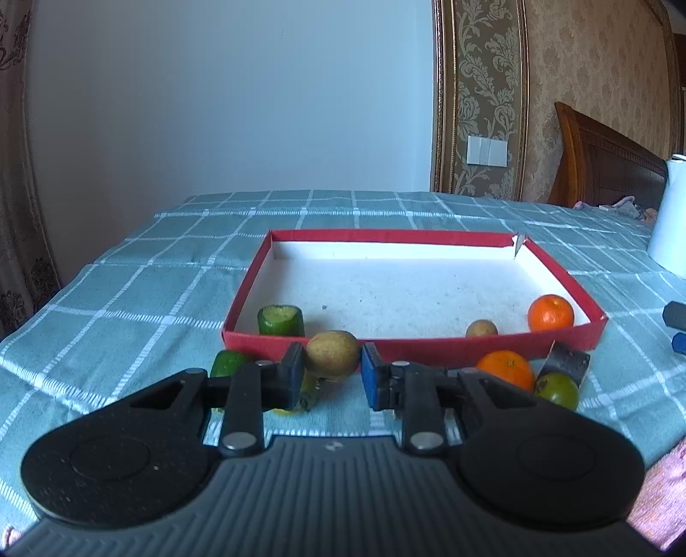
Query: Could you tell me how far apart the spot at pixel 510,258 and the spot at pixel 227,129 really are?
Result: roughly 740 millimeters
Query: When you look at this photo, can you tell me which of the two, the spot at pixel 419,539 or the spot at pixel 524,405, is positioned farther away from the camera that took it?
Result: the spot at pixel 524,405
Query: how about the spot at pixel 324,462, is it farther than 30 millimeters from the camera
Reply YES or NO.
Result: YES
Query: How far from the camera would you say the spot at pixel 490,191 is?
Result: roughly 943 millimeters
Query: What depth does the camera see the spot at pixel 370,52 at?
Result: roughly 729 millimeters
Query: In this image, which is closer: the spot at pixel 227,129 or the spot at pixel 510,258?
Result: the spot at pixel 510,258
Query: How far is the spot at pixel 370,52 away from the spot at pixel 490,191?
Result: roughly 580 millimeters
